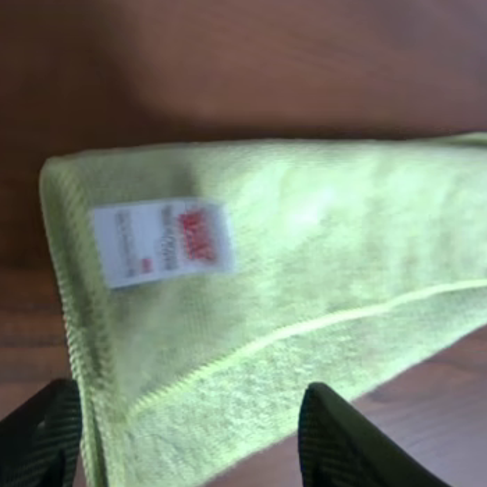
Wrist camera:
Before approaching the small white tag at <163, 237>, how far must I move horizontally and vertically to be lined up?

0.6 centimetres left and 1.8 centimetres up

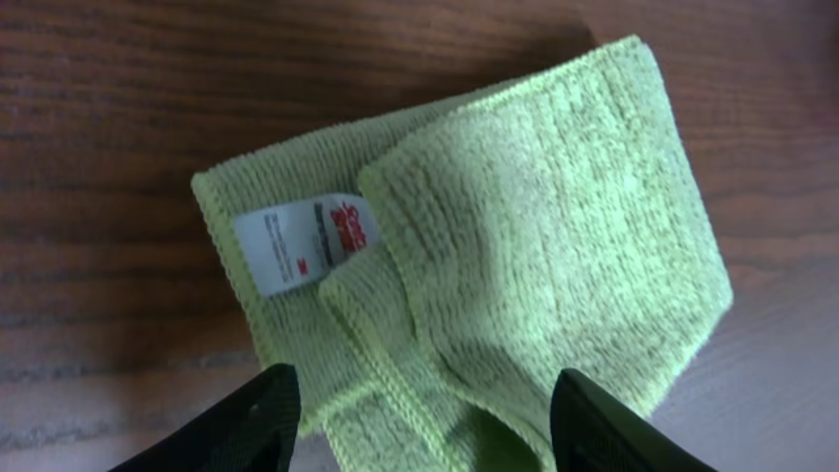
Before approaching the white tag, how far must I move horizontally and vertically to be lined up?

2.9 centimetres left and 2.6 centimetres up

